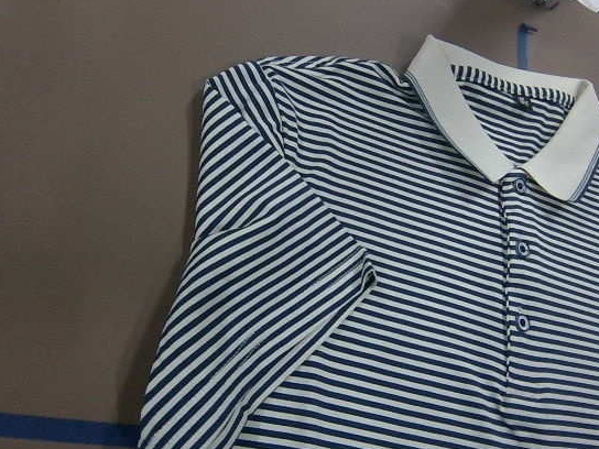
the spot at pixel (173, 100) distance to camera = 309 mm.
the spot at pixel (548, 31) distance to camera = 446 mm.
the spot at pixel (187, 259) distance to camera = 282 mm.
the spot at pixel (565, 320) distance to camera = 347 mm.
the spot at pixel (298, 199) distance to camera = 304 mm.
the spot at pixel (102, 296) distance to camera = 261 mm.
